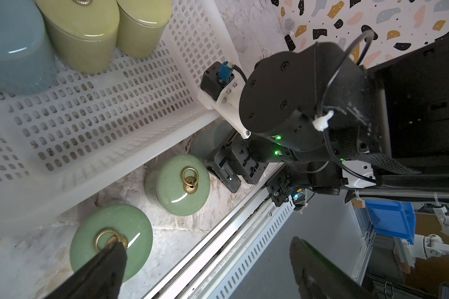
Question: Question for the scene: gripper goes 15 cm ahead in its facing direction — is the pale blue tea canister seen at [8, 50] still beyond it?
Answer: No

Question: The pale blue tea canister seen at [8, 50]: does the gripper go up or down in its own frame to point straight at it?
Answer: Up

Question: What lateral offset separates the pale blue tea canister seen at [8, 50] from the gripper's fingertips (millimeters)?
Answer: 172 mm left

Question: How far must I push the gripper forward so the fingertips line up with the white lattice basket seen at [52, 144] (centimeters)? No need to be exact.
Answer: 15 cm

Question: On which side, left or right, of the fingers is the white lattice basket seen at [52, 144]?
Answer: Left

